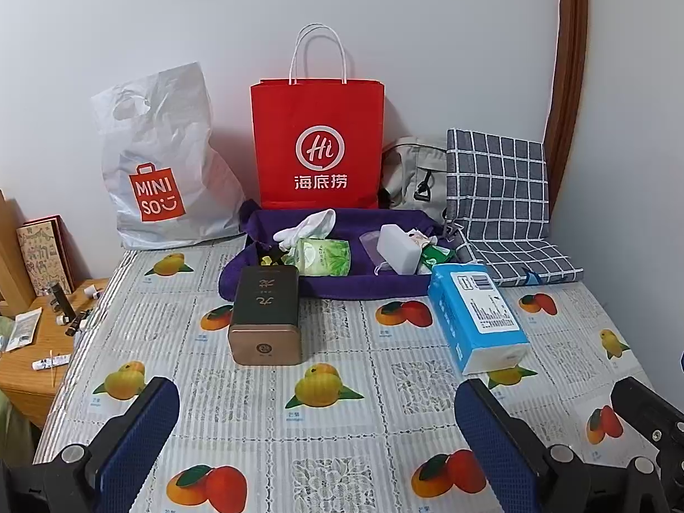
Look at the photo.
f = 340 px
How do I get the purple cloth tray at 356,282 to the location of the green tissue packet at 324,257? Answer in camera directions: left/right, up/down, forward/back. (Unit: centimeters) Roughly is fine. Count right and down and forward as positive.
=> (-5, -4, +0)
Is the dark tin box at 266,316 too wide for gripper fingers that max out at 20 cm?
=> nope
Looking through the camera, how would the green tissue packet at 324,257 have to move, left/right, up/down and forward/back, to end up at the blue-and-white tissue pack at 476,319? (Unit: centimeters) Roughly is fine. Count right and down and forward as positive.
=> (+19, +8, -9)
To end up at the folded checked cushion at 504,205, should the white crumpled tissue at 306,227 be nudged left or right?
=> right
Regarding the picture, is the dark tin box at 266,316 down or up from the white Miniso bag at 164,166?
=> down
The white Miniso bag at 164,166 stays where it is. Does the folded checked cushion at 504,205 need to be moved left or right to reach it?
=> left
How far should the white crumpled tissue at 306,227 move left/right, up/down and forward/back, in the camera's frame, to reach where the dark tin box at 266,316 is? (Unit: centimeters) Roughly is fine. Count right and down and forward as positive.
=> (-4, +13, -14)
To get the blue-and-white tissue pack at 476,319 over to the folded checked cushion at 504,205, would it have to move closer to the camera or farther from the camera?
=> farther
